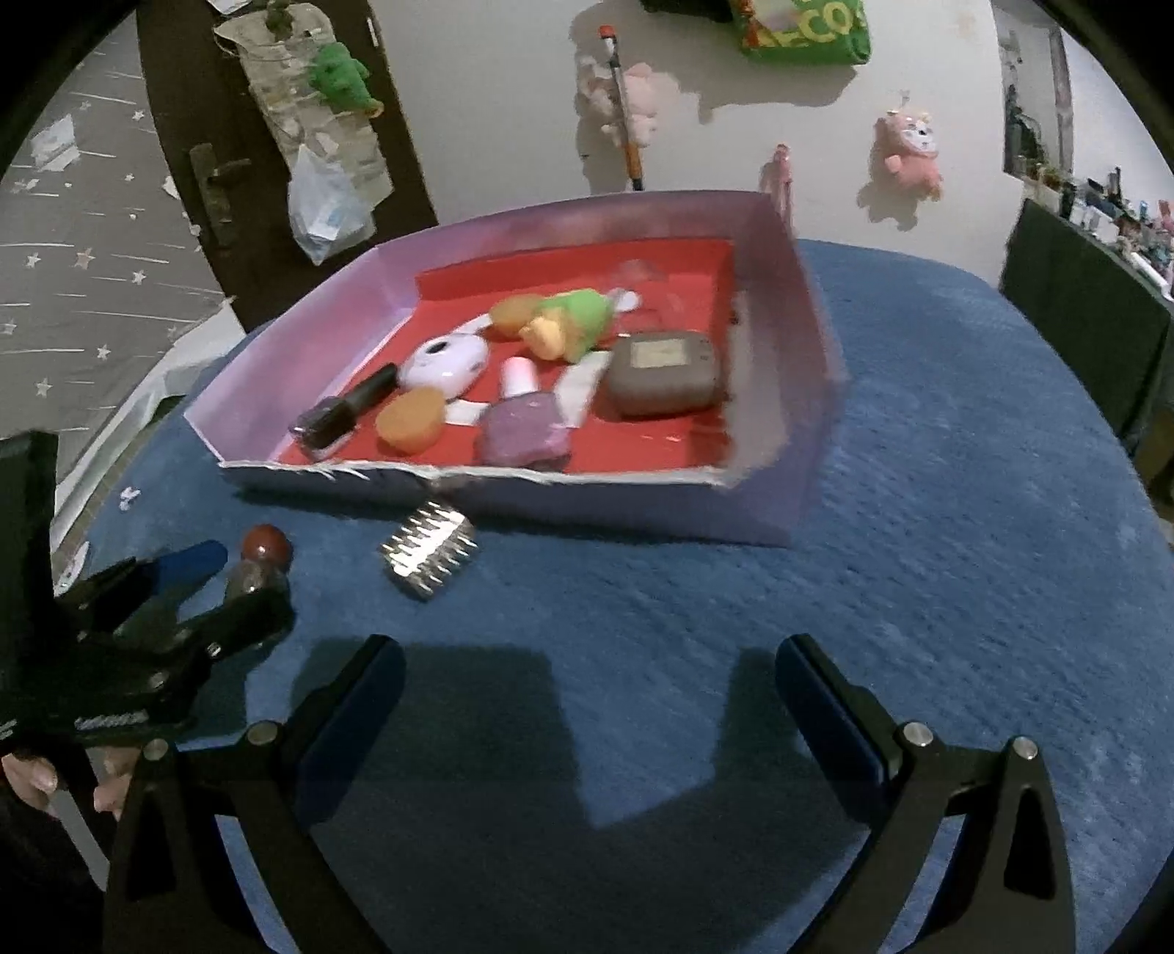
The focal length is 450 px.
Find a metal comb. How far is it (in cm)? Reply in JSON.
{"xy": [434, 544], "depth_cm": 14.8}
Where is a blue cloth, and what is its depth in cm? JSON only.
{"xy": [588, 770], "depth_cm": 11.0}
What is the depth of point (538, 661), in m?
0.135
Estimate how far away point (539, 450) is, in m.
0.174
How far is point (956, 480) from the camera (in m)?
0.142
